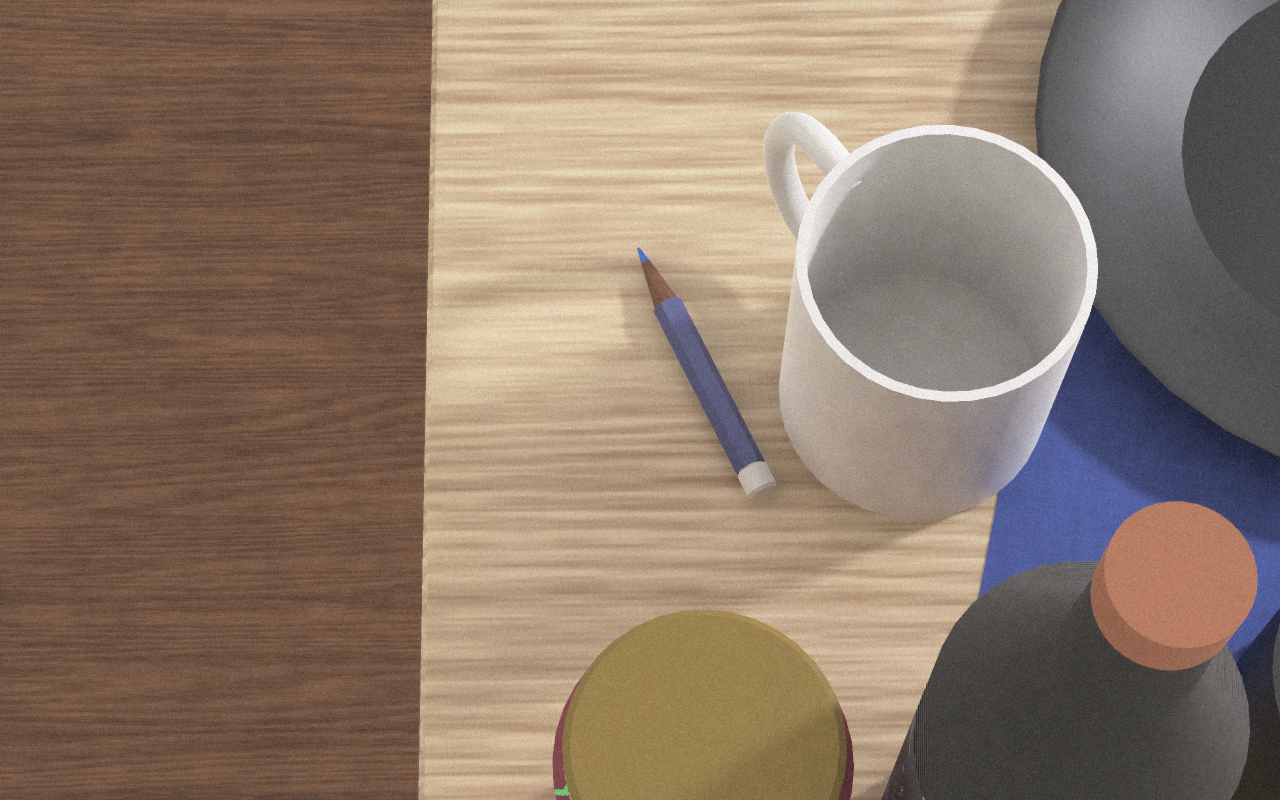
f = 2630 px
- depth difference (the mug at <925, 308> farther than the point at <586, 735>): 198 mm
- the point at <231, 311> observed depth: 1882 mm
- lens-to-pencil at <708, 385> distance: 842 mm
